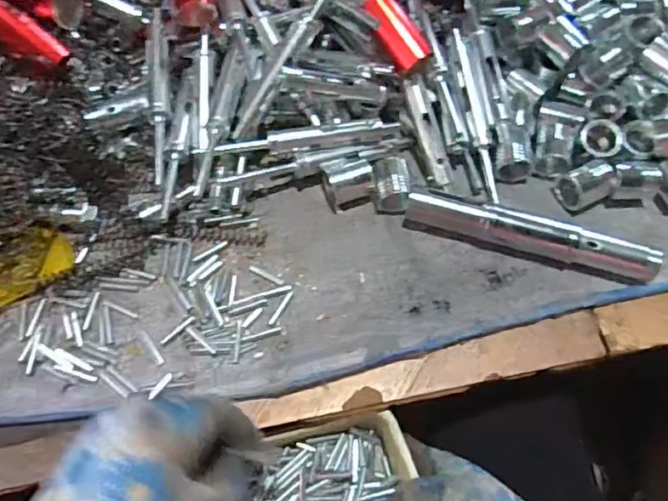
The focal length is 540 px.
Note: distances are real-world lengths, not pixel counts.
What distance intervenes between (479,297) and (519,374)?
0.059m

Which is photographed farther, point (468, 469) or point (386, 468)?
point (386, 468)

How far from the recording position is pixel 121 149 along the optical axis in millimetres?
429

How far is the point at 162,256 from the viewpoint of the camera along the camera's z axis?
1.323ft

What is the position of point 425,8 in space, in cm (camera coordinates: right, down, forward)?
(7.9, -20.9, 46.8)

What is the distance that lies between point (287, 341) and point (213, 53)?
9.22 inches

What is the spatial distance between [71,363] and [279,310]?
0.472 feet

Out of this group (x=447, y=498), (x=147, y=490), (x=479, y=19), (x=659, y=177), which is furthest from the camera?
(x=479, y=19)

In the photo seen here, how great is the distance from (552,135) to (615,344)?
16.6cm

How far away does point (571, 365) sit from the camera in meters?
0.385

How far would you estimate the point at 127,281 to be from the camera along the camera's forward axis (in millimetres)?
394

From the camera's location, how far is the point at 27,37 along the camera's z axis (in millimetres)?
385

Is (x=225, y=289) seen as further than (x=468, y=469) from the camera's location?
Yes

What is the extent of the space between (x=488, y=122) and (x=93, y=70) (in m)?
0.317

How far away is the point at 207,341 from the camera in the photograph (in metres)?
0.374

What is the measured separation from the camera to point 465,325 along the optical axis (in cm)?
38.3

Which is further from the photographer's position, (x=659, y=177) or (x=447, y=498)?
(x=659, y=177)

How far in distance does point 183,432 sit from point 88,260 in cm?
19.8

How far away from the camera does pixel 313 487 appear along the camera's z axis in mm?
383

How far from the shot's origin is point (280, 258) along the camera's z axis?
0.407 meters

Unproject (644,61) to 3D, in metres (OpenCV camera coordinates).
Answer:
(0.241, -0.147, 0.426)

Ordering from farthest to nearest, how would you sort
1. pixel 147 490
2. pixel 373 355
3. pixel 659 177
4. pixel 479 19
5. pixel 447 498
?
pixel 479 19, pixel 659 177, pixel 373 355, pixel 447 498, pixel 147 490

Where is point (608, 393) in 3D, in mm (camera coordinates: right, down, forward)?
(402, 209, 804)
